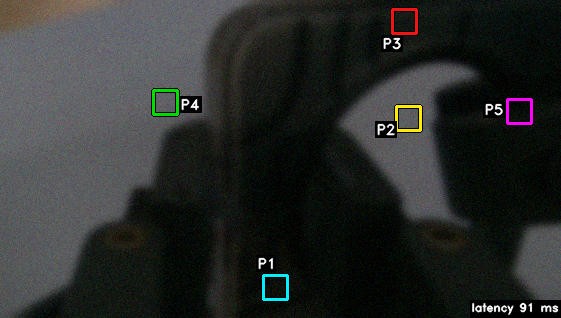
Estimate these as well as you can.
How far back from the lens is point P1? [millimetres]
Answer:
88 mm
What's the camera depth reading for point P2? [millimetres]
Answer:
311 mm
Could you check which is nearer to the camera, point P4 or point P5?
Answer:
point P5
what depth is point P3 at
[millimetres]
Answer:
85 mm
